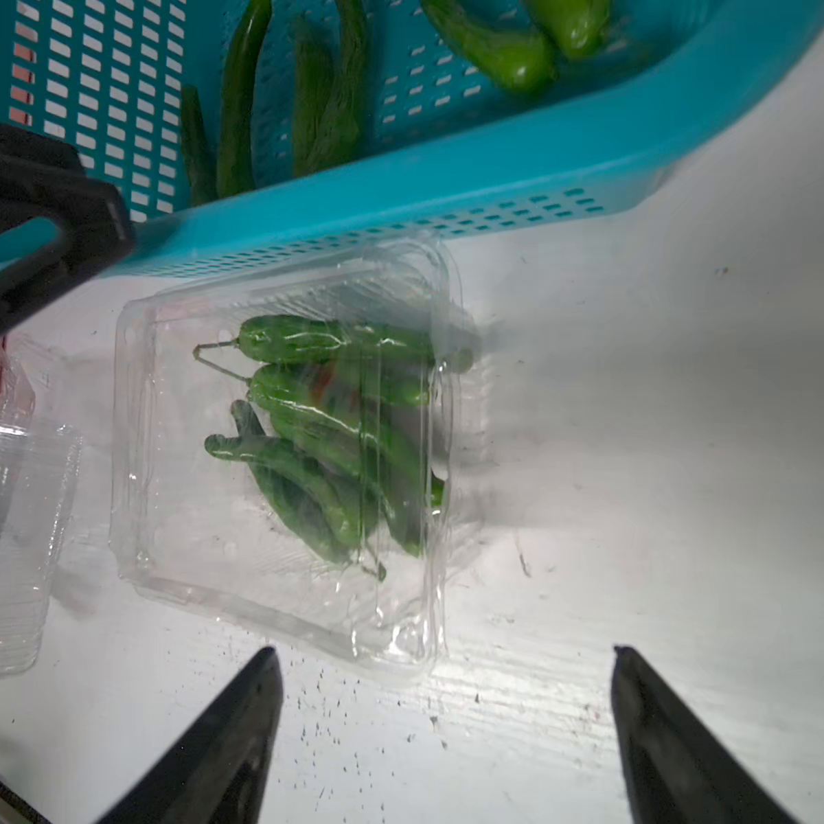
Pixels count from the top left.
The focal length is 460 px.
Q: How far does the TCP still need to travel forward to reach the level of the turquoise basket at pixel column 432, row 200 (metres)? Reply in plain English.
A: Along the gripper's pointing direction, the turquoise basket at pixel column 432, row 200 lies ahead of the fingertips by 0.057 m.
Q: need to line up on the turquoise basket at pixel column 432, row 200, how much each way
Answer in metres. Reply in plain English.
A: The gripper is lined up with the turquoise basket at pixel column 432, row 200 once it moves 0.004 m to the left and 0.080 m up.
